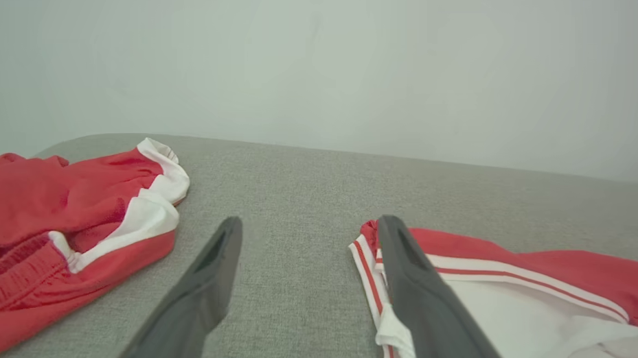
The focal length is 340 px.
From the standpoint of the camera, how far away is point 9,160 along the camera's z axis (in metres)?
0.28

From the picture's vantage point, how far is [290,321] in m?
0.20

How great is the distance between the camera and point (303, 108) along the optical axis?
605 mm

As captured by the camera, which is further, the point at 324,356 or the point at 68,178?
the point at 68,178

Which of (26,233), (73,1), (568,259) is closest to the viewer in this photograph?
(26,233)

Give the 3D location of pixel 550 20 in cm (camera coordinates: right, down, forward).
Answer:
(35.9, -24.6, 54.8)

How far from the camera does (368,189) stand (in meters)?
0.35

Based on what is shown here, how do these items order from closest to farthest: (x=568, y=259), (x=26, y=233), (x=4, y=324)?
(x=4, y=324) → (x=26, y=233) → (x=568, y=259)

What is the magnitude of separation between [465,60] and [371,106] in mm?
166

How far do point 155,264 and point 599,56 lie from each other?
0.72 m

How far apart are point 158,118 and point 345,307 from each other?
53.5cm

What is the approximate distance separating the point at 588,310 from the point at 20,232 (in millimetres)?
369

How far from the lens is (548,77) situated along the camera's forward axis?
23.09 inches

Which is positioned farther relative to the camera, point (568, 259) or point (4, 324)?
point (568, 259)

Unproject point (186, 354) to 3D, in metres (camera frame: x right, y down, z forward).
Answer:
(-0.028, 0.037, 0.066)

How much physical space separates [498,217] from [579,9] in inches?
16.90

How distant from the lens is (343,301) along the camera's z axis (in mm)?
216

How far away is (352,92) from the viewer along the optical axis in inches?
23.37

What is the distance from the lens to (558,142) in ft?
2.09

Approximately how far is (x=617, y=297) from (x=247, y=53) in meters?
0.55

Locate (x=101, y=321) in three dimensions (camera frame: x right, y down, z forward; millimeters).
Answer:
(-132, 86, 188)

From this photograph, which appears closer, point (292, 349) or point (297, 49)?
point (292, 349)

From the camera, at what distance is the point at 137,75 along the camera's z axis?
574mm
